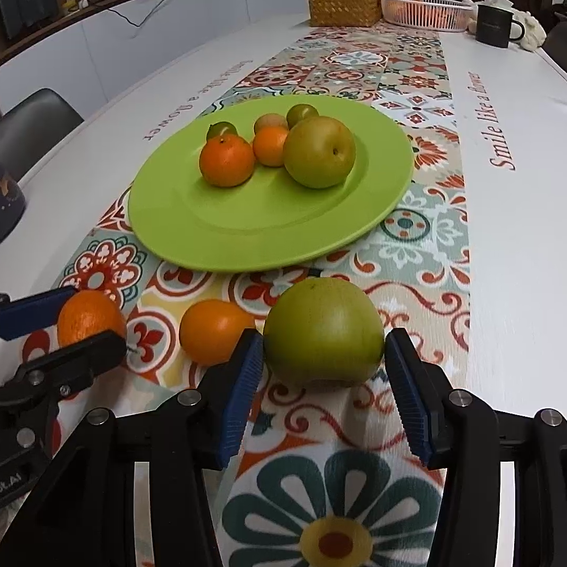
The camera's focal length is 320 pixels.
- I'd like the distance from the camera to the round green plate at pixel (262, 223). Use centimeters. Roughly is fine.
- about 20cm
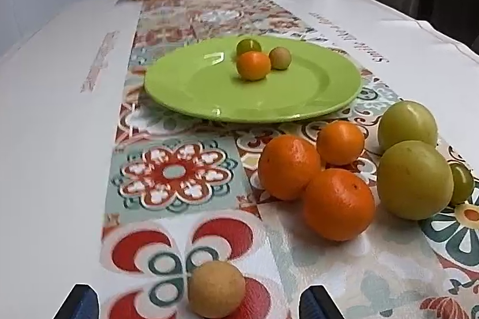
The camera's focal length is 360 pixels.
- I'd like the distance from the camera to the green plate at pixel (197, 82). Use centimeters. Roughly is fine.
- about 35cm
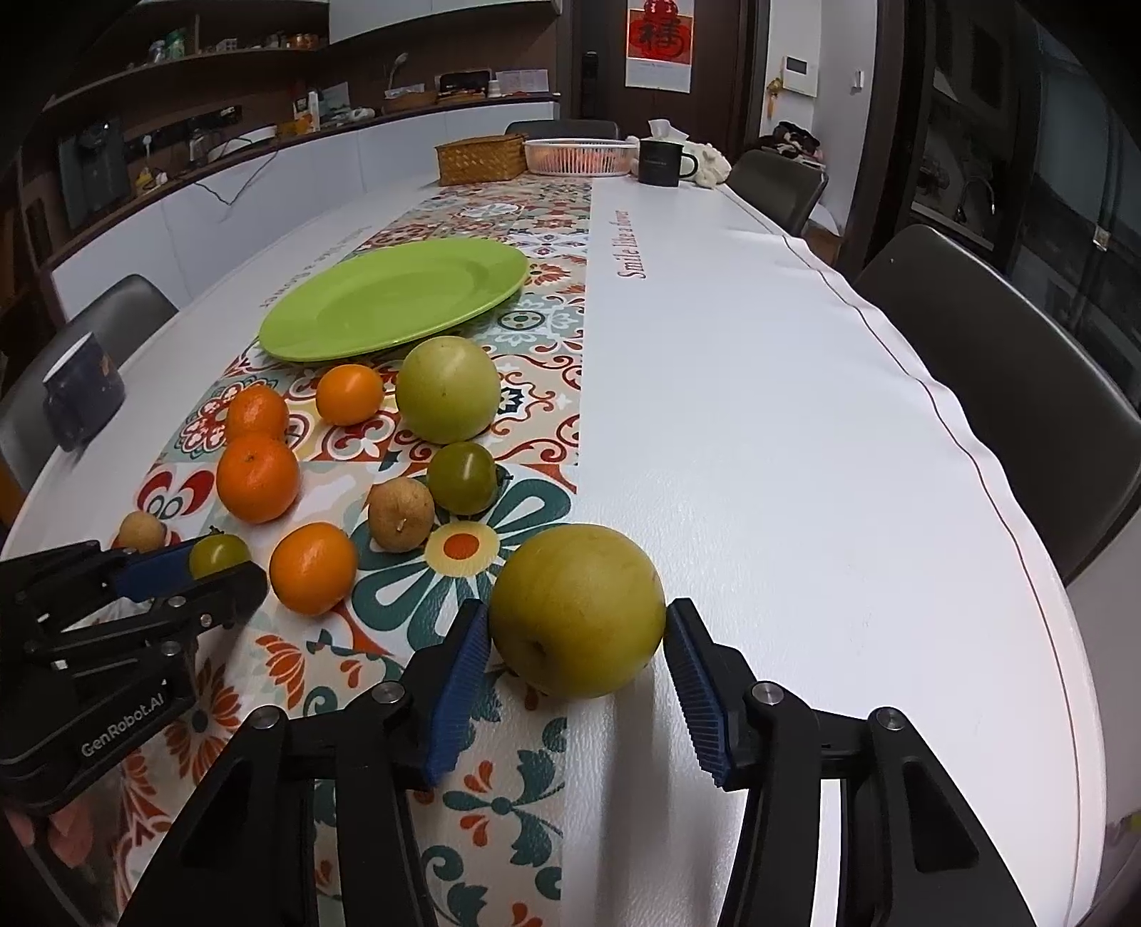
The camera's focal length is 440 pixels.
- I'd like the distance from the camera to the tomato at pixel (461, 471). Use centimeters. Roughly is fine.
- about 16cm
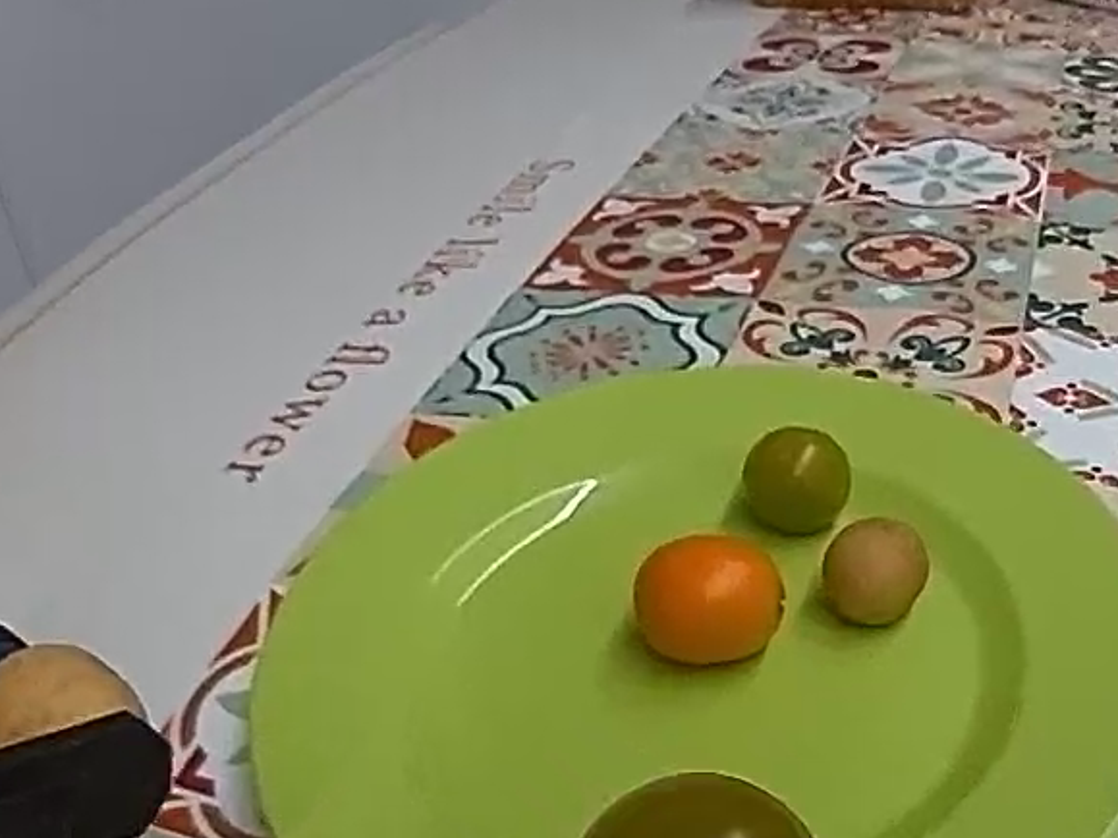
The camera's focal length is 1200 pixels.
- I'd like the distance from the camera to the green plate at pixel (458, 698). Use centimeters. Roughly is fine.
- about 29cm
